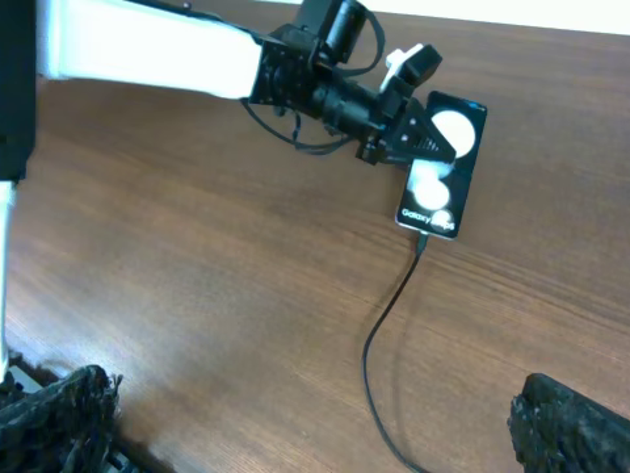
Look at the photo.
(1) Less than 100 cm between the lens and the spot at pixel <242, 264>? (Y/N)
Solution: Y
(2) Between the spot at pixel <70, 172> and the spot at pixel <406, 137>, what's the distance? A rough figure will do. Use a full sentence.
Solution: The distance separating the spot at pixel <70, 172> and the spot at pixel <406, 137> is roughly 57 cm.
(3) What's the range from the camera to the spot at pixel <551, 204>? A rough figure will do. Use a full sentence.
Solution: The distance between the lens and the spot at pixel <551, 204> is 48 cm.
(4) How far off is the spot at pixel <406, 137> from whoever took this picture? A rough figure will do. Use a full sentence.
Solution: The range from the camera to the spot at pixel <406, 137> is 45 cm.
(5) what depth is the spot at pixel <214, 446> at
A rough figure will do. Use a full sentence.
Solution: The picture puts the spot at pixel <214, 446> at a depth of 44 cm.
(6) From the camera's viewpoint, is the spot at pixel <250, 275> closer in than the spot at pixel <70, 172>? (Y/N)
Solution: Y
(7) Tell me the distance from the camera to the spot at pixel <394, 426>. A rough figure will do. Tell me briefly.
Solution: The spot at pixel <394, 426> sits 41 cm from the camera.
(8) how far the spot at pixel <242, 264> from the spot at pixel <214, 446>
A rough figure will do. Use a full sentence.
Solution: Between the spot at pixel <242, 264> and the spot at pixel <214, 446>, the distance is 21 cm.
